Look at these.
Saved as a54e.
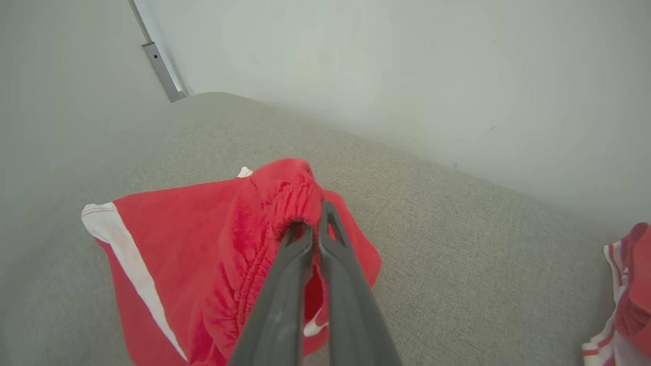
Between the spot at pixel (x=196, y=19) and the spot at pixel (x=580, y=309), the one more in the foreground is the spot at pixel (x=580, y=309).
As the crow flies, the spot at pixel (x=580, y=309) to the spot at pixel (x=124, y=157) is fifty-seven centimetres.
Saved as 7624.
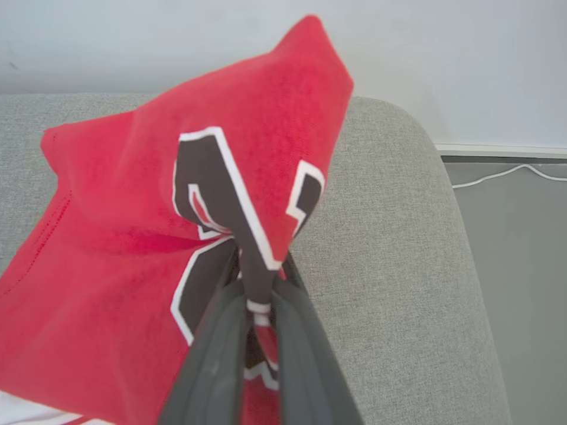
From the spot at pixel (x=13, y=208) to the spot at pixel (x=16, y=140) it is six centimetres.
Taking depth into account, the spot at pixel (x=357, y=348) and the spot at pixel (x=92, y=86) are forty-two centimetres apart.
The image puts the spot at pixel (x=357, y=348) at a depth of nineteen centimetres.
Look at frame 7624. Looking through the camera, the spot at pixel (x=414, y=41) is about thirty-three centimetres away.
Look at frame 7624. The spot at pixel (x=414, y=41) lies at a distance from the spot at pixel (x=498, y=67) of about fifteen centimetres.
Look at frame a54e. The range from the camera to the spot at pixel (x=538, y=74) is thirty-one centimetres.
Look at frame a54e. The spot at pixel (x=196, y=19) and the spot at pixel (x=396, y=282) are eighty-one centimetres apart.
